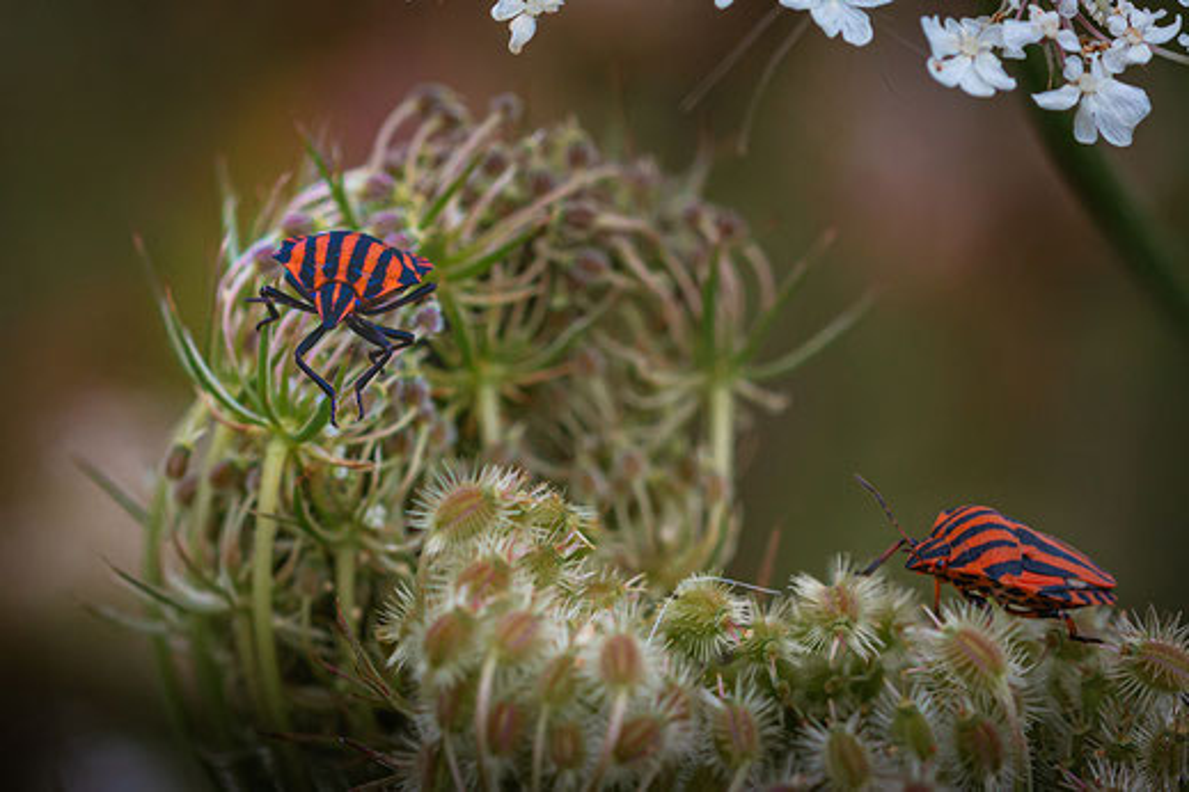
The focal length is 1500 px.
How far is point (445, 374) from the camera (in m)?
0.087
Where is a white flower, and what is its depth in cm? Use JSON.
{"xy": [1098, 101], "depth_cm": 6.6}
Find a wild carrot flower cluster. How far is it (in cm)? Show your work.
Location: (500, 376)
Endpoints: (170, 699), (699, 184)
Size in pixels = √((699 - 170)² + (699 - 184)²) = 738 px
Real size ≈ 4.3 cm
Depth = focal length · real size / size in pixels = 1500 · 4.3 / 738 = 8.7 cm
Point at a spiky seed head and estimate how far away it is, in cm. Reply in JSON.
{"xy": [972, 653], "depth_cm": 6.5}
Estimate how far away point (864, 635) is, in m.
0.069
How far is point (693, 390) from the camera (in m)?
0.099
